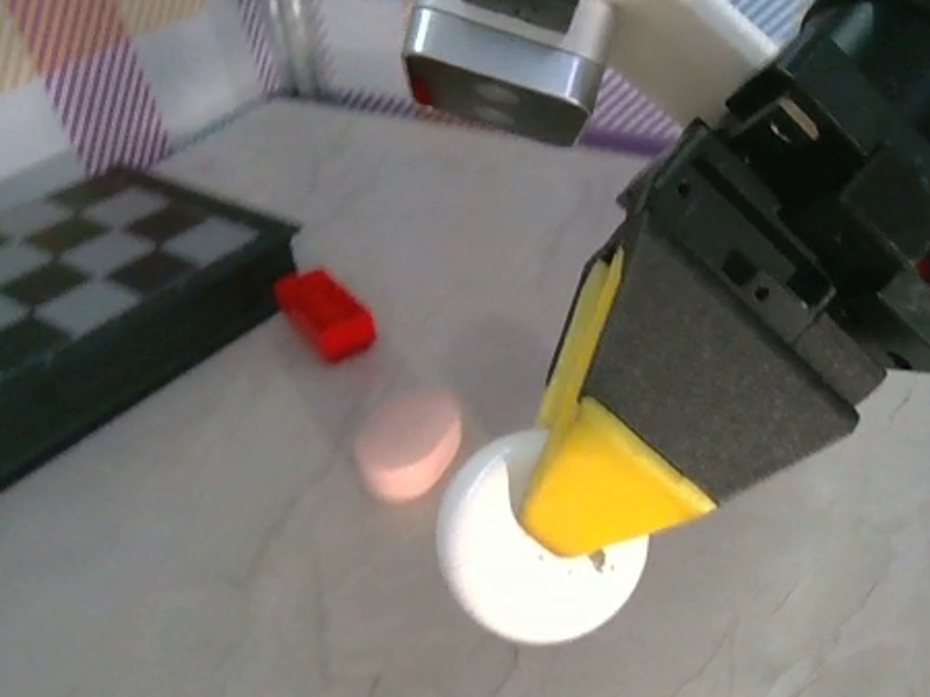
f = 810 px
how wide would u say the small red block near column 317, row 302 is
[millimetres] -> 35 millimetres
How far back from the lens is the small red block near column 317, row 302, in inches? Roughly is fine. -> 18 inches
